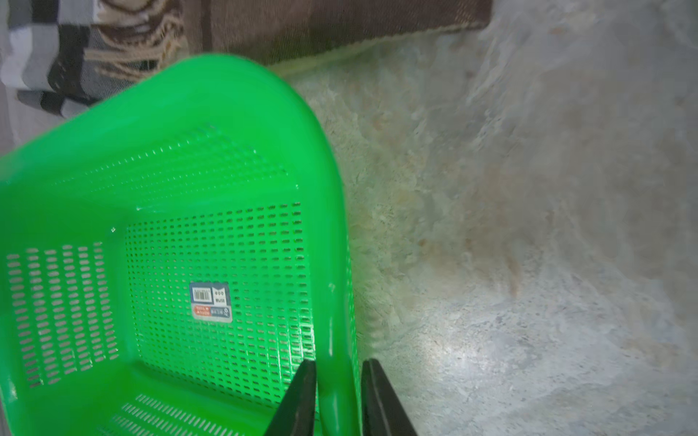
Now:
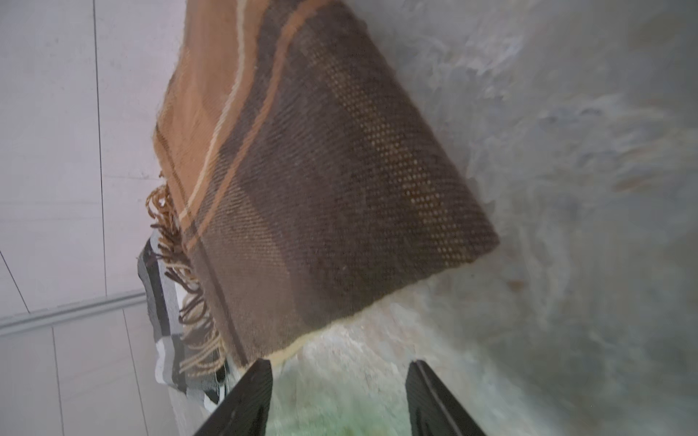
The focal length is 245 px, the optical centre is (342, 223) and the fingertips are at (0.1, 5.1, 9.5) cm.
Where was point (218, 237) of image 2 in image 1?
out of view
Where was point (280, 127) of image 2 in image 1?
out of view
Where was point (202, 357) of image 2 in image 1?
[125, 59]
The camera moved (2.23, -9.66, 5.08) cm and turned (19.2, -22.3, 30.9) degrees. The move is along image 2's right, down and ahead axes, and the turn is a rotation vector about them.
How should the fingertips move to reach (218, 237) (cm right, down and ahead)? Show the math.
Match in image 1: out of view, so can't triangulate
Depth ≈ 18.8 cm
Right of the camera = (x − centre x) × depth ÷ focal length = (218 − 342) × 18.8 ÷ 245 = -9.5 cm
Down from the camera = (y − centre y) × depth ÷ focal length = (237 − 223) × 18.8 ÷ 245 = 1.1 cm
From the fingertips = (right, down, depth) − fingertips = (-9.5, 1.1, 18.8) − (0.1, 5.1, 9.5) = (-9.6, -4.0, 9.3) cm
Would the fingertips close on that exact spot? no
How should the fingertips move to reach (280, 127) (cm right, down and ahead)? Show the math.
Match in image 1: out of view, so can't triangulate
Depth ≈ 11.4 cm
Right of the camera ≈ -2.9 cm
Down from the camera ≈ -4.2 cm
From the fingertips = (right, down, depth) − fingertips = (-2.9, -4.2, 11.4) − (0.1, 5.1, 9.5) = (-3.0, -9.3, 1.9) cm
Would the fingertips close on that exact spot? no
